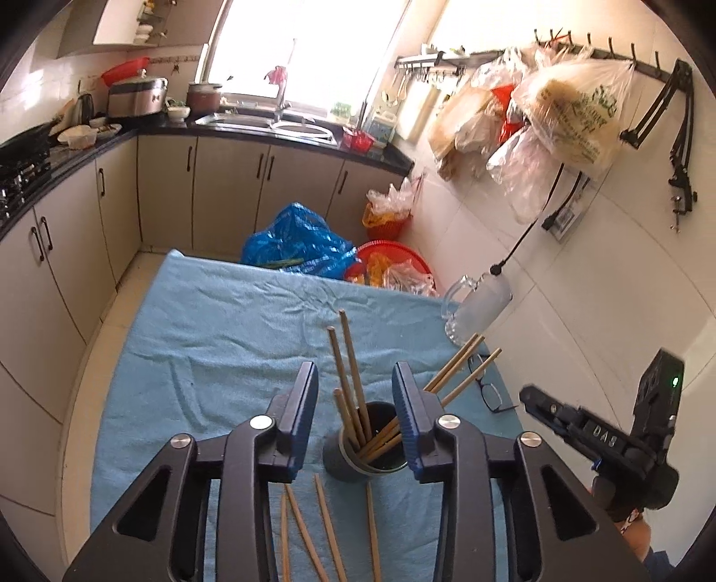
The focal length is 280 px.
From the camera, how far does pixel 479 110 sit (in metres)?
0.69

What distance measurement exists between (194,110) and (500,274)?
5.493ft

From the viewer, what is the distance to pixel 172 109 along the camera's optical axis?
0.93m

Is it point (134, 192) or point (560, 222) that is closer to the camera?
point (560, 222)

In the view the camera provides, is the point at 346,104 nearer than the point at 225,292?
No

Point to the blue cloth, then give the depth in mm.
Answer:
[224, 323], 396 mm

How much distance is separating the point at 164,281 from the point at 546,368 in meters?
0.83

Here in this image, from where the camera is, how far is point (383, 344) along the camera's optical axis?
1.604 ft

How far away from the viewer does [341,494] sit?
27.6 cm

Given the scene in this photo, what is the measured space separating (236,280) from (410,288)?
611mm

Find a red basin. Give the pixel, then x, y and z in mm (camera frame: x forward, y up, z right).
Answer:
[394,264], at (992, 124, 139)

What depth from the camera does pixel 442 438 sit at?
0.08 metres

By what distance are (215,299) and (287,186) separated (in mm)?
999

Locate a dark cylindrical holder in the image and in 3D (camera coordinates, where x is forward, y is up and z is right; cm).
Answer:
(340, 461), at (25.8, -17.4, -1.7)

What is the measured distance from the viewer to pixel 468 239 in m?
0.86

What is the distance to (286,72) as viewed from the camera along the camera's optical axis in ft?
3.53

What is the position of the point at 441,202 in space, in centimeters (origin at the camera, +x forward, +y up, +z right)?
(102.0, 38.5, 34.3)

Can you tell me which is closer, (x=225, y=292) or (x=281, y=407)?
(x=281, y=407)

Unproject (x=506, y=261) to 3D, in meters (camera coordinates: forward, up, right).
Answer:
(0.696, 0.105, 0.428)

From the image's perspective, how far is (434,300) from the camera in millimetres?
643
